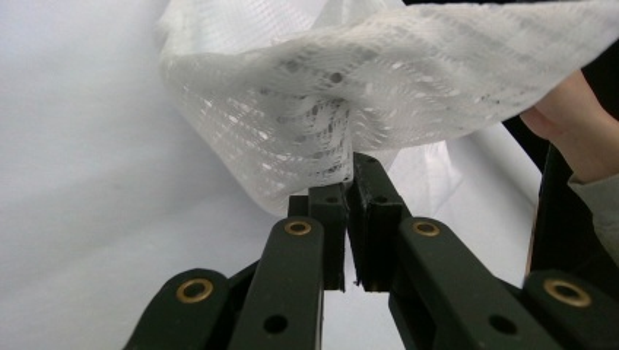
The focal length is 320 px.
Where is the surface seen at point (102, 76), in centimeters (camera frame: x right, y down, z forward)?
(-10.9, -5.2, 16.6)

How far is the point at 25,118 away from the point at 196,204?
0.081m

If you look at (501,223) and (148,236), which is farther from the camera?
(501,223)

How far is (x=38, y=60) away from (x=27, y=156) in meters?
0.053

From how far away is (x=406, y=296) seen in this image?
7.8cm

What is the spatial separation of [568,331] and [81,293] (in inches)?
5.91

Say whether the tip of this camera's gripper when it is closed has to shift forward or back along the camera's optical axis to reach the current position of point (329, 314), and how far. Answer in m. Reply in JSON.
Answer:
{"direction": "forward", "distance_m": 0.064}

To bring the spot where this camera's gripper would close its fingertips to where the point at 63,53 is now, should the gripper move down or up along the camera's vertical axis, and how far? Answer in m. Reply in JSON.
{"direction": "up", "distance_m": 0.064}

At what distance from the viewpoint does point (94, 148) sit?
14.8 centimetres

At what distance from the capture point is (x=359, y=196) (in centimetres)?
8.9

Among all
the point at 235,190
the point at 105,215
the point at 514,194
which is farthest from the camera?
the point at 514,194

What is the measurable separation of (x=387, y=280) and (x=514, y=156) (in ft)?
1.562

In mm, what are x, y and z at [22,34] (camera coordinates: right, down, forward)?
(-139, -68, 153)

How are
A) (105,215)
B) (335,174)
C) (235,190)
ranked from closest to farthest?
(335,174)
(105,215)
(235,190)

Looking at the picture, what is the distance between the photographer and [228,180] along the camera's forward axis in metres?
0.180

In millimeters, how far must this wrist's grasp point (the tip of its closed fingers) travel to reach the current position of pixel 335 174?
12

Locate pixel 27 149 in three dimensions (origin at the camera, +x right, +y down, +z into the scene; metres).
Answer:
(-0.120, -0.011, 0.133)

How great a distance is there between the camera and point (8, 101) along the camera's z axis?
0.137m

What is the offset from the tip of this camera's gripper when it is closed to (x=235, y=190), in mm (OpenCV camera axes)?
(-52, 7, 68)

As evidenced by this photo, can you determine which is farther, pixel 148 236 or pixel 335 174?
pixel 148 236

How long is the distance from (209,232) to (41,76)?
0.355ft

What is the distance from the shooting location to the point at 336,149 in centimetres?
9.8

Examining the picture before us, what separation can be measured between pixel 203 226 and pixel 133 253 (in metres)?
0.033

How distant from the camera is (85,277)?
0.125m

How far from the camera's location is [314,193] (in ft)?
0.308

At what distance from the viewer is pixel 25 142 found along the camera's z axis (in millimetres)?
134

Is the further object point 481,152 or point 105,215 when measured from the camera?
point 481,152
